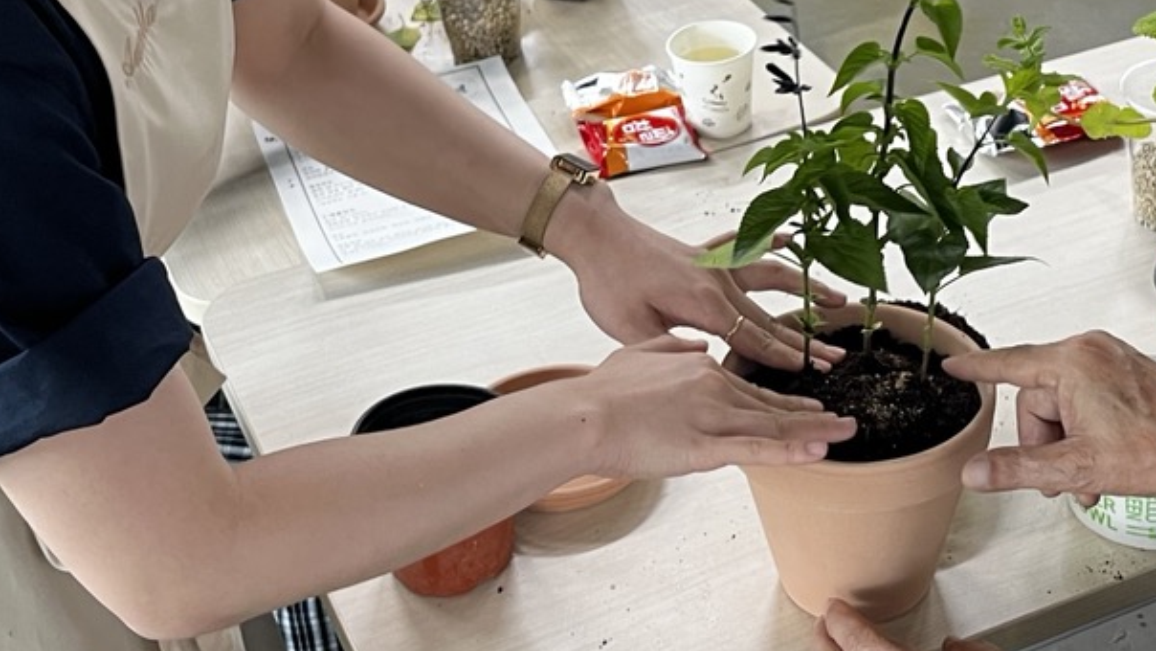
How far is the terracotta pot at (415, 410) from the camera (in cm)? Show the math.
Edge pixels: (434, 384), (434, 597)
Actual span ≈ 14.6 cm
Apparent span = 597 - 384 = 213 px
Focal length ≈ 1890 px
Depth = focal length * actual span / apparent span = 1890 * 14.6 / 213 = 129.5 cm
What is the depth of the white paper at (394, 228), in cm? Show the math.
Edge pixels: (282, 206), (543, 126)
Actual span ≈ 25.2 cm
Apparent span = sqrt((543 - 282)^2 + (206 - 126)^2) = 273 px
Depth = focal length * actual span / apparent span = 1890 * 25.2 / 273 = 174.5 cm
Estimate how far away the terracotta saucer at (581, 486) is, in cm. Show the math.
Edge pixels: (537, 368), (585, 509)
Actual span ≈ 10.8 cm
Apparent span = sqrt((585 - 537)^2 + (509 - 368)^2) = 149 px
Depth = focal length * actual span / apparent span = 1890 * 10.8 / 149 = 137.0 cm
